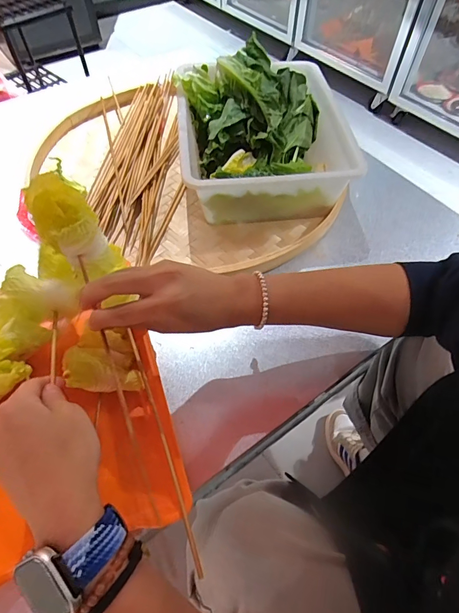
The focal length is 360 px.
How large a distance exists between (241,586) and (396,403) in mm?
328

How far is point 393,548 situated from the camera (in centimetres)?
44.7

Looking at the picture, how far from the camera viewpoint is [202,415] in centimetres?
38.6

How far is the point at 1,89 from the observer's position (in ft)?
2.74

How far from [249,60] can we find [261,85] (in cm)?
7.4

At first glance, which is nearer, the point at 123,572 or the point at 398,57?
the point at 123,572

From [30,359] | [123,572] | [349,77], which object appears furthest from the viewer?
[349,77]

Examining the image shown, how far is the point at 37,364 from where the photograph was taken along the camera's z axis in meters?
0.40

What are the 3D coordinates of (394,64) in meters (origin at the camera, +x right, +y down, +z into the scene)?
(0.715, -1.047, 1.552)

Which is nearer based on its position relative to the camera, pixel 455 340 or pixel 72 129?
pixel 455 340

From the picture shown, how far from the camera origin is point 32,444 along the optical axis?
0.833ft

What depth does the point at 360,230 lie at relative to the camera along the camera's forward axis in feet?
1.74

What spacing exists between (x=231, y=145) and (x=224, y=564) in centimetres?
52.0

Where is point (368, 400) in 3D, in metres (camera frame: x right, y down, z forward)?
(0.257, 0.173, 0.673)

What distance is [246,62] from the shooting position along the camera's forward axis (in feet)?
1.88

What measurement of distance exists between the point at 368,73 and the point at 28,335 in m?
1.91

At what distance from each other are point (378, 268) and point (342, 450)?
0.60m

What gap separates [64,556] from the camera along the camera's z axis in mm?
215

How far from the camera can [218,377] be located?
40.9 centimetres

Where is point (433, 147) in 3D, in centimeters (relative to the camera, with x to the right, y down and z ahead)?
(87.0, -67.8, 153.0)

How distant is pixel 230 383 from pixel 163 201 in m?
0.31

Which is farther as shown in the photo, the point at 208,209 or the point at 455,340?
the point at 208,209

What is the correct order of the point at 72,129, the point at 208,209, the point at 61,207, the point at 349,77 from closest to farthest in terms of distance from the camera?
the point at 61,207 → the point at 208,209 → the point at 72,129 → the point at 349,77
